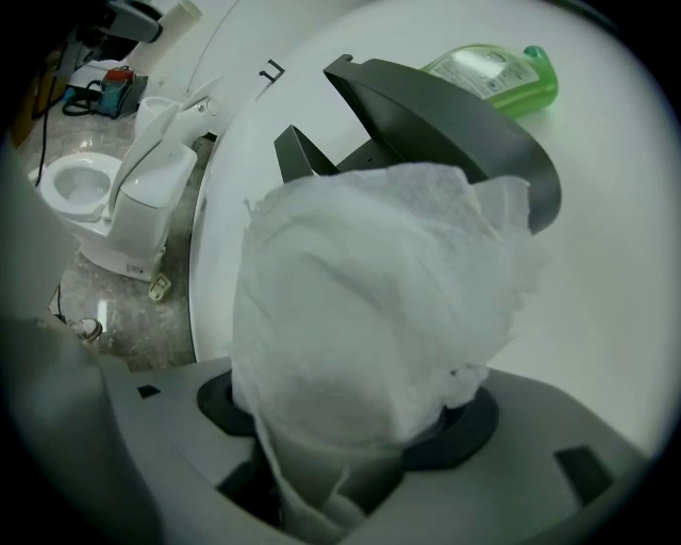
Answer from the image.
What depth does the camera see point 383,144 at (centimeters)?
14.4 centimeters.
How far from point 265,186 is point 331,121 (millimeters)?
168 millimeters.
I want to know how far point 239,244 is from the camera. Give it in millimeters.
305 millimeters.
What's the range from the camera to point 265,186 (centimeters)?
27.4 centimeters.
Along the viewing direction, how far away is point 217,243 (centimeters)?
40.1 centimeters.
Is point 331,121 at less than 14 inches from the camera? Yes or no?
Yes.
